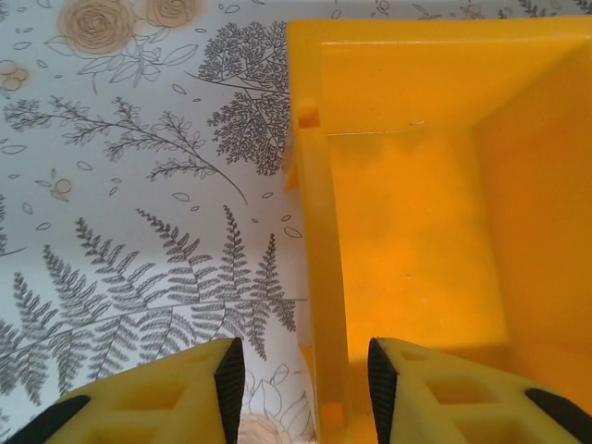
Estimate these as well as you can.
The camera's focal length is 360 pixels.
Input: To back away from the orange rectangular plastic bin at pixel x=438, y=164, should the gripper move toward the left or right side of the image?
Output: left
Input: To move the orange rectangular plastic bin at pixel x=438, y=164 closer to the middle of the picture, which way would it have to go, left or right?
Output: left
